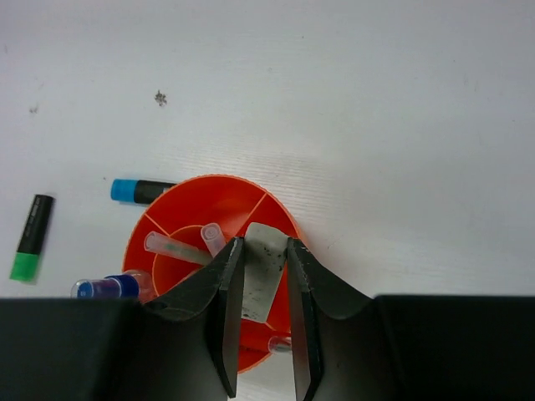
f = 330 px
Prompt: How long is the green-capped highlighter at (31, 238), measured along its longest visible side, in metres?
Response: 0.104 m

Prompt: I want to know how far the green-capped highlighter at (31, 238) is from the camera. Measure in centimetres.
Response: 38.8 cm

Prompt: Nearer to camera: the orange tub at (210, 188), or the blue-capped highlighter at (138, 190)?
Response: The orange tub

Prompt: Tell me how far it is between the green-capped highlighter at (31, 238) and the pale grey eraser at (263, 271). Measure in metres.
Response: 0.364 m

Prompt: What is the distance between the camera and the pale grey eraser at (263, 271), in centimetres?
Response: 15.2 cm

